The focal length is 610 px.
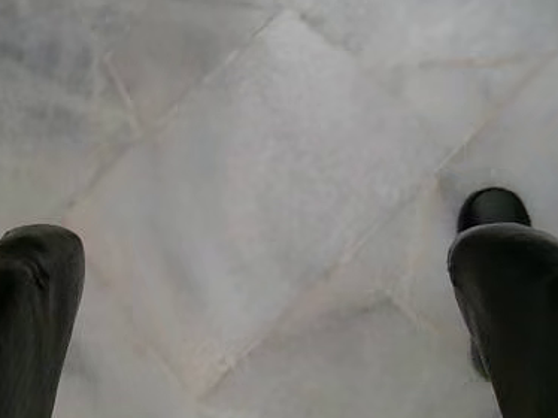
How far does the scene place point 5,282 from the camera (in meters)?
0.072

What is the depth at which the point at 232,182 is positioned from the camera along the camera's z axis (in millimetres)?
661

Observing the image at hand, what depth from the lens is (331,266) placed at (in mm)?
643

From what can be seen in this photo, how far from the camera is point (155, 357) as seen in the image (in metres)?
0.678

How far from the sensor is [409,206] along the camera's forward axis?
2.058 ft

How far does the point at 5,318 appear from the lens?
2.66 inches

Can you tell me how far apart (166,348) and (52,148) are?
270mm

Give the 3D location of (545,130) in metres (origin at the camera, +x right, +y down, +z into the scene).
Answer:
(0.256, -0.076, 0.606)

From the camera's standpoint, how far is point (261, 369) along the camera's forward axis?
2.158ft

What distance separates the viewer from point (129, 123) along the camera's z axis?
0.681 meters

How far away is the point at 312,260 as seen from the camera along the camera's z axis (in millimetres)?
647

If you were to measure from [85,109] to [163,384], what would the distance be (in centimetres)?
32.8

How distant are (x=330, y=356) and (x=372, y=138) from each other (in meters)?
0.232

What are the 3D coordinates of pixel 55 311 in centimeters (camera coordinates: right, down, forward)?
(-3.3, 1.5, 8.8)

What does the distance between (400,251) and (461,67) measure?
0.193 m

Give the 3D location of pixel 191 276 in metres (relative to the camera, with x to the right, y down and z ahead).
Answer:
(-0.098, 0.075, 0.669)

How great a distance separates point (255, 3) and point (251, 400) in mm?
431

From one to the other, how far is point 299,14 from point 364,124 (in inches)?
5.41
